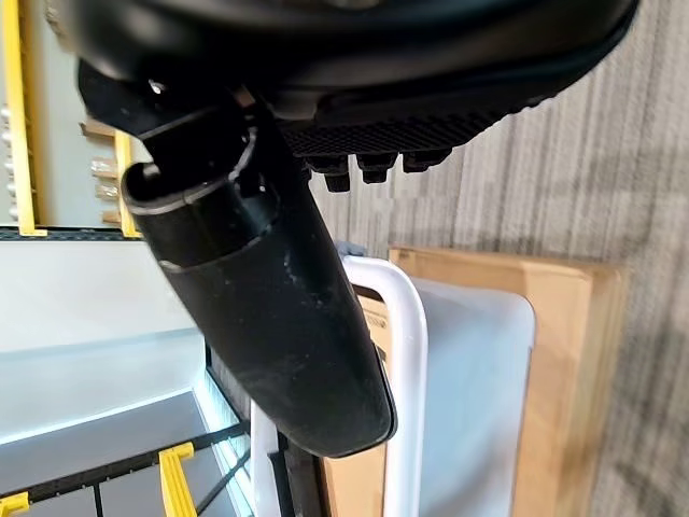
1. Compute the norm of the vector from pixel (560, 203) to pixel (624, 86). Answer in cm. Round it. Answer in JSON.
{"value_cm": 20}
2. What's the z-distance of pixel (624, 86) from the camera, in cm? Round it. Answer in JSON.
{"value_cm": 52}
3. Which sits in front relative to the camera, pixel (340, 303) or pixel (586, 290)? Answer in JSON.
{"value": "pixel (340, 303)"}
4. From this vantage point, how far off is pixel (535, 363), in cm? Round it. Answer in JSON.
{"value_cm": 51}
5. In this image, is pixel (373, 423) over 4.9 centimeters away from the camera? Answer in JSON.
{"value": true}
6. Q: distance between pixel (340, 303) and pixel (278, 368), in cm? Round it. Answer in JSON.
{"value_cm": 2}
